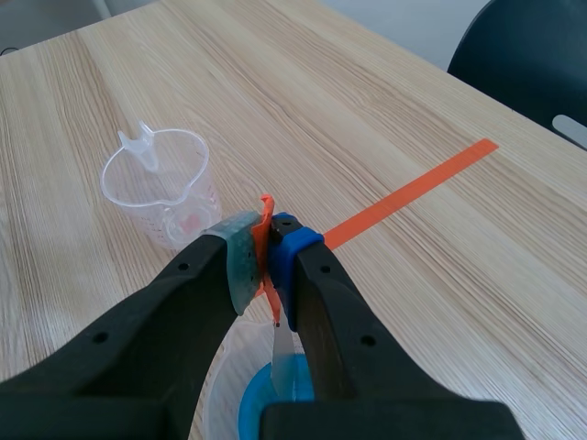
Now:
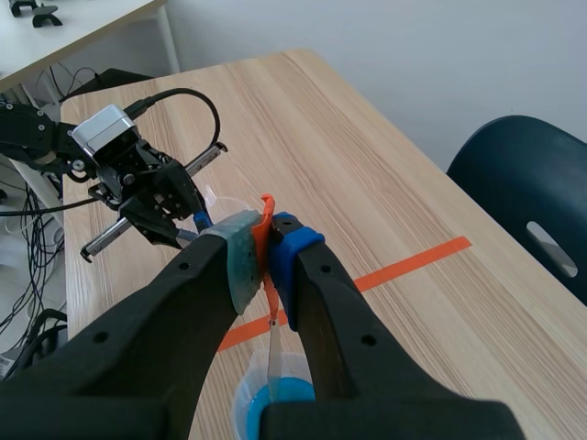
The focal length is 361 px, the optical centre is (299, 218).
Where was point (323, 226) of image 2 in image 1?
[306, 156]
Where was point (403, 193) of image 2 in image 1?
[399, 103]
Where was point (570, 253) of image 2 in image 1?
out of view
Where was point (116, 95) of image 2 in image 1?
[31, 55]
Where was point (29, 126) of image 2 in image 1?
out of view
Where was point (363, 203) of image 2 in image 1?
[352, 122]
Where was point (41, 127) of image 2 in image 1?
out of view
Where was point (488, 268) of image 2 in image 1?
[527, 171]
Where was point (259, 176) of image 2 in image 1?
[216, 113]
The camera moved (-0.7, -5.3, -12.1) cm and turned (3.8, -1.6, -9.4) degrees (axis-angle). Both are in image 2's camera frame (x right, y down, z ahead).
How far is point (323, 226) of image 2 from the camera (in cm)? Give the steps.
Same point in image 1: (306, 156)
Lens distortion: small
With the camera's turn undone = (306, 156) rotated by (-3.8, 1.6, 9.4) degrees = (324, 183)
Parallax in y = 183 - 226 = -43 px
Pixels from centre = 183 - 218 = -35 px
Depth = (focal length · move down - pixels from centre · move ahead) / parallax = (361 · (-5.3) - (-35) · (-12.1)) / (-43) = (-1913.3 - 423.5) / (-43) = -2336.8 / (-43) = 54.3 cm
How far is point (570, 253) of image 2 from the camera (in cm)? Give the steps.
Same point in image 1: out of view, so can't triangulate
Depth ≈ 54.5 cm
